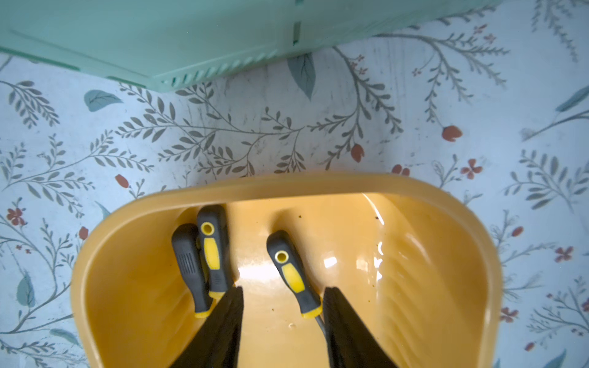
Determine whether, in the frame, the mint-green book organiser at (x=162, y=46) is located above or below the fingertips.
above
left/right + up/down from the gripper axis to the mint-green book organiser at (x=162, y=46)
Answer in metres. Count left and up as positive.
0.045, 0.095
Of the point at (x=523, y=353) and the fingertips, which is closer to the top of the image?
the fingertips
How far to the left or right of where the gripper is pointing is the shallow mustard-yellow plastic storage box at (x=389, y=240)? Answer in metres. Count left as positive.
-0.066
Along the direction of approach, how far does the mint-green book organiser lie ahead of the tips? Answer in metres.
0.023
